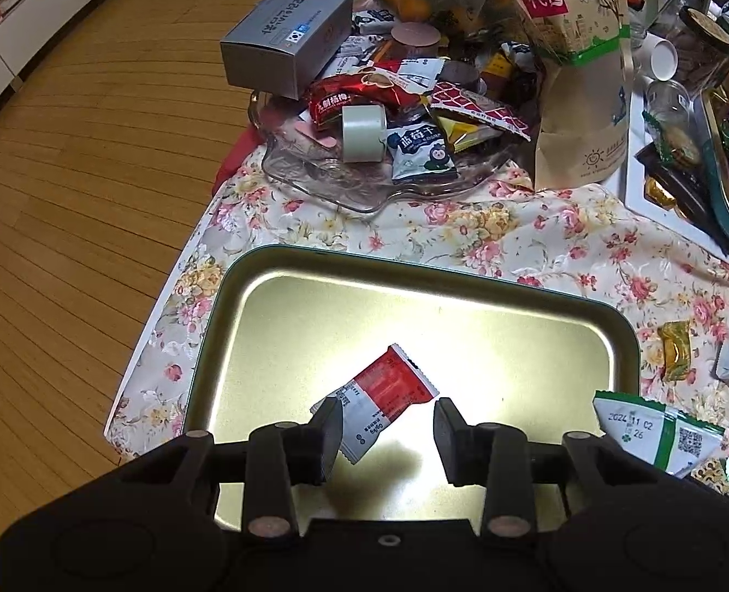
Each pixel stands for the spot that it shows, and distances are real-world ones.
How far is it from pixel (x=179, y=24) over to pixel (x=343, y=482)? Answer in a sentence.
Measured point to point, pixel (x=179, y=24) and pixel (x=343, y=482) are 1.345 m apart.

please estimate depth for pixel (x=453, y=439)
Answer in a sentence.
The distance between the lens and pixel (x=453, y=439) is 0.104 m.

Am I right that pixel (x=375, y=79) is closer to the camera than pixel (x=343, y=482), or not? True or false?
false

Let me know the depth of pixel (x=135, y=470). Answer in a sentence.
From where the picture was taken, pixel (x=135, y=470) is about 0.073 m away.

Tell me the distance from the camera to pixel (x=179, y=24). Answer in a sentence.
The camera sees pixel (x=179, y=24) at a depth of 0.972 m.

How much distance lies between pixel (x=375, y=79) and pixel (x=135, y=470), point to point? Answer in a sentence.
A string stretched from pixel (x=375, y=79) to pixel (x=135, y=470) would measure 0.326 m.

